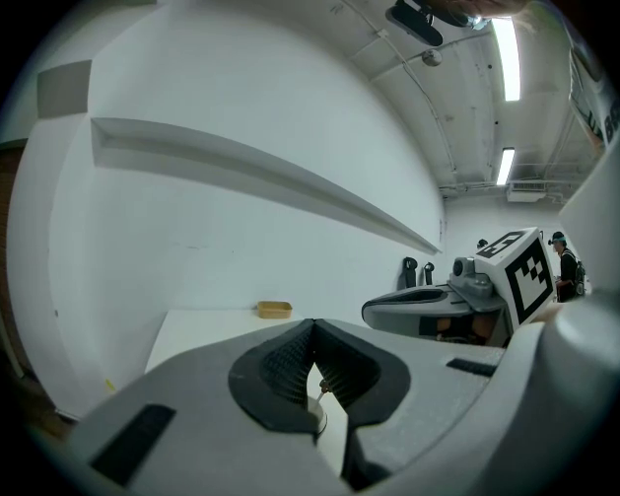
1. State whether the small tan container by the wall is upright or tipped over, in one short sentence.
The small tan container is upright.
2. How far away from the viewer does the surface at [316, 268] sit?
around 953 mm
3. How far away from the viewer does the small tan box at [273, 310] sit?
around 668 mm
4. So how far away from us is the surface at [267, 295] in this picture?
around 770 mm
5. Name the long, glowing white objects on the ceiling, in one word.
Lights
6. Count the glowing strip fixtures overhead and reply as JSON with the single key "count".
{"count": 2}
